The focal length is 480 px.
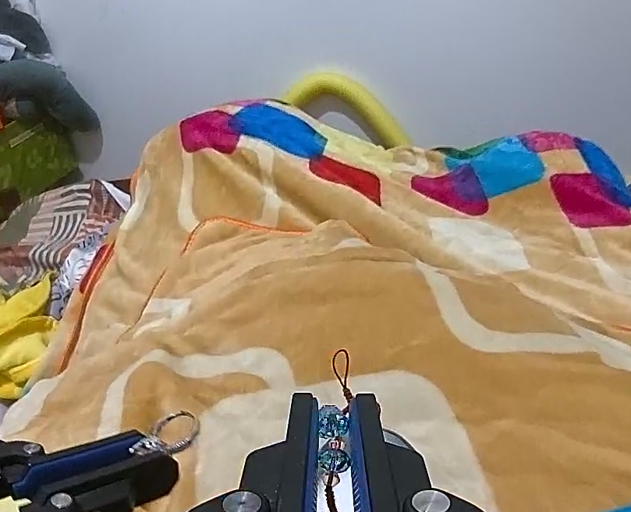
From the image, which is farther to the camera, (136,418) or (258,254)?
(258,254)

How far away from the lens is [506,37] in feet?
3.951

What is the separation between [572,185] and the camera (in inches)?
23.97

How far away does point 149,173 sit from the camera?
70.2 centimetres

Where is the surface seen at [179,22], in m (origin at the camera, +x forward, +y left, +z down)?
(1.401, 0.443, -0.769)

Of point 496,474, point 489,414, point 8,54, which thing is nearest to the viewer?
point 496,474

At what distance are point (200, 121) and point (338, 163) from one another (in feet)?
0.707

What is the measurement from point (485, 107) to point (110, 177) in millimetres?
1418

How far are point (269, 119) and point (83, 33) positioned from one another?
1.227 m

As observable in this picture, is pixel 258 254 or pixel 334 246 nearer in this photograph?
pixel 334 246

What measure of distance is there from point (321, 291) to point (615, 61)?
1.311m

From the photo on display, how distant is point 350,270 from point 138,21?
1464 millimetres

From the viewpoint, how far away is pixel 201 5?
1.357 meters

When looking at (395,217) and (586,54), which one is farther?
(586,54)

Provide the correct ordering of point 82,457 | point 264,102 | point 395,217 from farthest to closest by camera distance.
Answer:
point 264,102 > point 395,217 > point 82,457

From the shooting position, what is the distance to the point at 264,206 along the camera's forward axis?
1.950 ft

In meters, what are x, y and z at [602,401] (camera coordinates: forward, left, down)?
(0.259, -0.184, 0.090)

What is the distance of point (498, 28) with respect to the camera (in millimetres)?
1196

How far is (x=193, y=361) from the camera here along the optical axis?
34.6 centimetres

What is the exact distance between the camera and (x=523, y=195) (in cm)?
63.8

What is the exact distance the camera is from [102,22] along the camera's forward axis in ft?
4.740

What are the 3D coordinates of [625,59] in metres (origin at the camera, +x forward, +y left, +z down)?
(1.121, -0.901, -0.598)

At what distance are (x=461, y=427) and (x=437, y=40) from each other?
4.139ft
